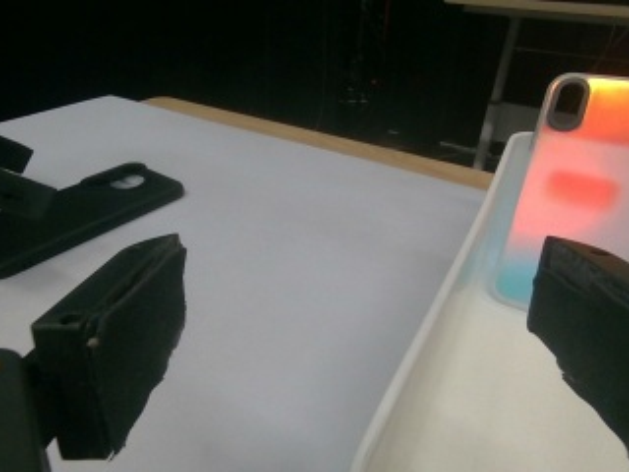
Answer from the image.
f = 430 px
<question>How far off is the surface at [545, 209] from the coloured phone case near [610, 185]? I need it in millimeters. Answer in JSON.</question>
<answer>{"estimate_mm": 36}</answer>
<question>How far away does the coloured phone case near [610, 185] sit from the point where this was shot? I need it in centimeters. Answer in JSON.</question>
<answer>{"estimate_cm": 24.4}</answer>
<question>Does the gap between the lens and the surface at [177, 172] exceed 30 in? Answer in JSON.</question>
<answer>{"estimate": false}</answer>
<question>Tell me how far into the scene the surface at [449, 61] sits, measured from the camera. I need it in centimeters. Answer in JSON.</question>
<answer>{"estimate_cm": 159.1}</answer>
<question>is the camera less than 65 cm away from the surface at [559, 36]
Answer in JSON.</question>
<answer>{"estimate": false}</answer>
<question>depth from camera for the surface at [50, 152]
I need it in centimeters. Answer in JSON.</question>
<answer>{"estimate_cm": 45.6}</answer>
